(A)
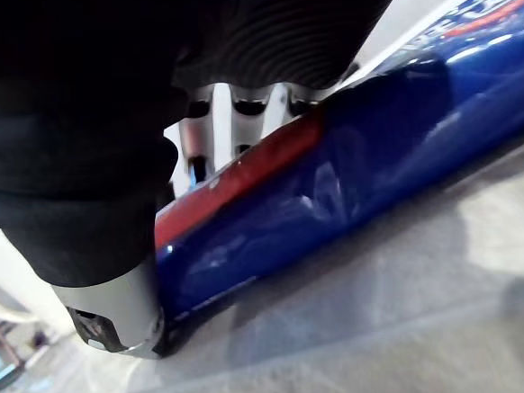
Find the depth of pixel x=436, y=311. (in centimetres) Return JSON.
{"value_cm": 6.5}
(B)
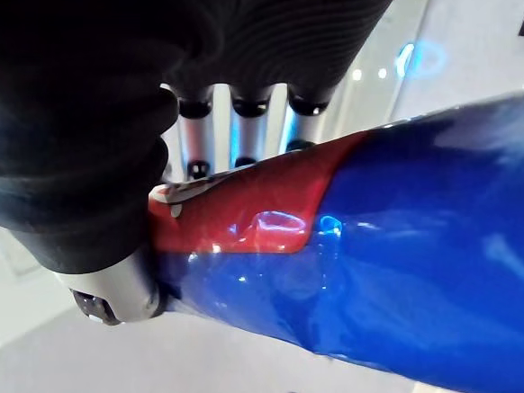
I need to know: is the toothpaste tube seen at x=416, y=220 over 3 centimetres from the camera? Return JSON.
{"value": true}
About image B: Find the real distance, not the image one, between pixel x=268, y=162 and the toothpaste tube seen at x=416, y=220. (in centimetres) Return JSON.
{"value_cm": 4.0}
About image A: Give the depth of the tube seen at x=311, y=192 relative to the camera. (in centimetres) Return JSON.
{"value_cm": 8.6}
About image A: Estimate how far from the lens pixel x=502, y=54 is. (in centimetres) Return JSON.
{"value_cm": 7.4}
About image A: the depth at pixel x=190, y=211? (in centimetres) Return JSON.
{"value_cm": 9.8}
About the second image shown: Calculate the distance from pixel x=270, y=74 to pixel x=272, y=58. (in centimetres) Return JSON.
{"value_cm": 0.6}
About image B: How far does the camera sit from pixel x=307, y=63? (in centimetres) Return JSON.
{"value_cm": 7.5}
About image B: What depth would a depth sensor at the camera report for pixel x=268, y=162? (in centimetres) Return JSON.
{"value_cm": 7.6}
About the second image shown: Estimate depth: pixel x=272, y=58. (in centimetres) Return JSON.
{"value_cm": 6.9}
